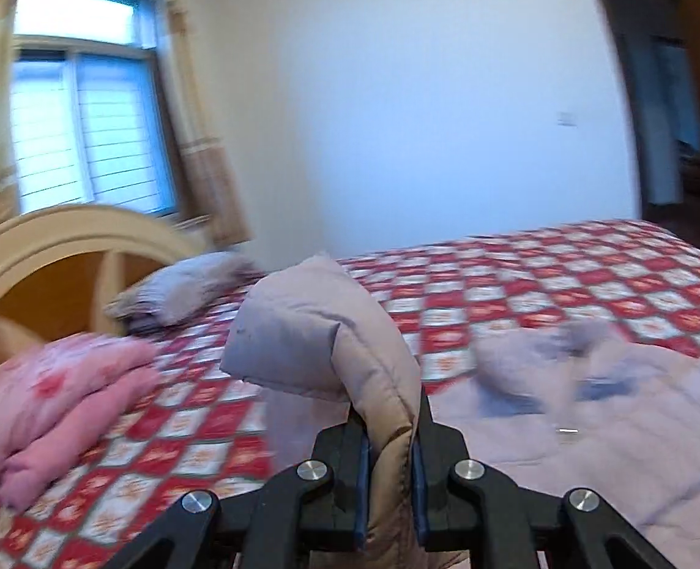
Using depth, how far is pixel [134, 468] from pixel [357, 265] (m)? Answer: 1.042m
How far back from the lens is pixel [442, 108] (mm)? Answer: 1945mm
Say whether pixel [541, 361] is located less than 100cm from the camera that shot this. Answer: yes
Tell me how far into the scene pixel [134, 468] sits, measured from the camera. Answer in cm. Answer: 50.1cm
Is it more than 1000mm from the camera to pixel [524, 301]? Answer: no
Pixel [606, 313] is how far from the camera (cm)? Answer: 60.4cm
